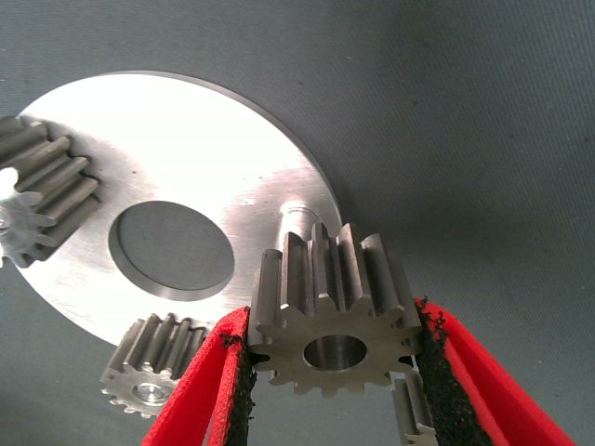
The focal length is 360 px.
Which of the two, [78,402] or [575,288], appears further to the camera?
[78,402]

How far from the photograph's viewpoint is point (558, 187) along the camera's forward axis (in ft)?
0.43

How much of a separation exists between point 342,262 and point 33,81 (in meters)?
0.12

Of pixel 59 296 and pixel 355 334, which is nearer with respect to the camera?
pixel 355 334

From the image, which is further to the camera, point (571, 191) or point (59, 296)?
point (59, 296)

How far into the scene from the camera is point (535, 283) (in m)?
0.16

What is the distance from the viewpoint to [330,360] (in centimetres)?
9.0

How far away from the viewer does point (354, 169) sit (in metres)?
0.13

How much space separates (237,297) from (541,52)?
0.14 metres

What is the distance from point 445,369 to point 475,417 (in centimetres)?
1.1

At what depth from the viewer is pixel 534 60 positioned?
109mm

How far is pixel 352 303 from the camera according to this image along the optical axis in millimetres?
74

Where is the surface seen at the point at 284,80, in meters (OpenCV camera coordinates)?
(-0.006, -0.044, 0.114)

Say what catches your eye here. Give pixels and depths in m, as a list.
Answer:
- smaller gear (329,311): 0.075 m
- bare peg (296,212): 0.128 m
- plate (186,139): 0.118 m

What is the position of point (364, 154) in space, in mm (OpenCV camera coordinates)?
(22, -22, 126)

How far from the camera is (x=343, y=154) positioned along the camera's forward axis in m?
0.13

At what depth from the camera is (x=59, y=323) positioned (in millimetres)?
180

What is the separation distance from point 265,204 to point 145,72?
5.7cm
